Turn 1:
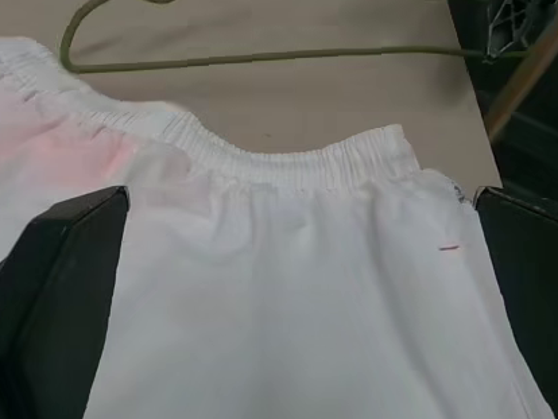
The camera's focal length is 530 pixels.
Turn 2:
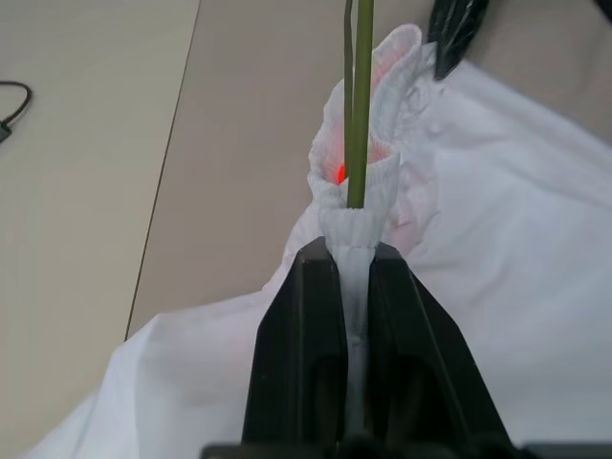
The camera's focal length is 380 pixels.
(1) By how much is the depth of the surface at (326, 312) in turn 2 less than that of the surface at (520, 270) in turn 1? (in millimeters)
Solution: 27mm
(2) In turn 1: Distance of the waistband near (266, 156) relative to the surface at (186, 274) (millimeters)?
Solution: 79mm
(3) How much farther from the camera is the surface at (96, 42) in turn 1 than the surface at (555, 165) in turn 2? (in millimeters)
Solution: 70mm
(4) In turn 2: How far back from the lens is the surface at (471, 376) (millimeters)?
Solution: 60mm
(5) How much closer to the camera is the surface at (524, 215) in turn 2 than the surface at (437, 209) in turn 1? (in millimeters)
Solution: 34mm
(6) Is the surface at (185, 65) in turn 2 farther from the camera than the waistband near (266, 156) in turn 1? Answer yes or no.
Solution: Yes
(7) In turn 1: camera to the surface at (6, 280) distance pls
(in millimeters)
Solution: 67mm
